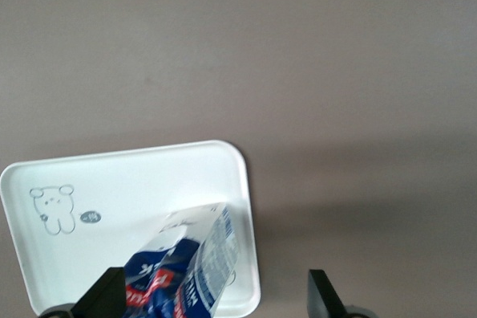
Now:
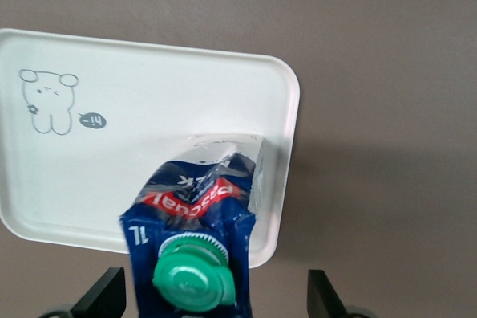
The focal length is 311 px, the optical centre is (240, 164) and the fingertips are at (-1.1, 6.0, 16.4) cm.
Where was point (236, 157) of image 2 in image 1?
[182, 242]
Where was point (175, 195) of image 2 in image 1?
[133, 286]
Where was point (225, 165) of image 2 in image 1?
[170, 252]
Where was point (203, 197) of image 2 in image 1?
[150, 286]
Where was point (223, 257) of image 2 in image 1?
out of view
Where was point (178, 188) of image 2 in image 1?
[137, 278]
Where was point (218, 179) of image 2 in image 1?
[159, 270]
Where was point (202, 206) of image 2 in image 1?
[148, 294]
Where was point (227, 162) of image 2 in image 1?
[173, 249]
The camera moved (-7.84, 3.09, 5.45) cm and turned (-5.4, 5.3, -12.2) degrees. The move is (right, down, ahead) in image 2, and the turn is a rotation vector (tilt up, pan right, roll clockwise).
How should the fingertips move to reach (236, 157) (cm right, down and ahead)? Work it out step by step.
In image 1: (182, 242)
Lens distortion: small
With the camera's turn undone = (182, 242) rotated by (5.4, -5.3, 12.2) degrees = (141, 196)
Disparity in x = 141 - 236 = -95 px
Pixels from centre = 141 - 240 = -99 px
Depth = (focal length * move right - pixels from centre * move ahead) / disparity = (311 * (-7.84) - (-99) * 5.45) / (-95) = (-2438.24 - (-539.55)) / (-95) = -1898.69 / (-95) = 20.0 cm
Right of the camera = (x - centre x) * depth / focal length = (236 - 240) * 20.0 / 311 = -0.3 cm
Down from the camera = (y - centre y) * depth / focal length = (157 - 164) * 20.0 / 311 = -0.5 cm
From the fingertips = (right, down, depth) - fingertips = (-0.3, -0.5, 20.0) - (-1.1, 6.0, 16.4) = (0.8, -6.5, 3.6) cm
Between the fingers? no
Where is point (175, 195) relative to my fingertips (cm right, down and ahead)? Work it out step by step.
In image 1: (133, 286)
Lens distortion: small
With the camera's turn undone = (133, 286) rotated by (5.4, -5.3, 12.2) degrees = (83, 229)
Disparity in x = 83 - 175 = -92 px
Pixels from centre = 83 - 240 = -157 px
Depth = (focal length * move right - pixels from centre * move ahead) / disparity = (311 * (-7.84) - (-157) * 5.45) / (-92) = (-2438.24 - (-855.65)) / (-92) = -1582.59 / (-92) = 17.2 cm
Right of the camera = (x - centre x) * depth / focal length = (175 - 240) * 17.2 / 311 = -3.6 cm
Down from the camera = (y - centre y) * depth / focal length = (195 - 164) * 17.2 / 311 = 1.7 cm
From the fingertips = (right, down, depth) - fingertips = (-3.6, 1.7, 17.2) - (-1.1, 6.0, 16.4) = (-2.5, -4.3, 0.8) cm
Between the fingers? no
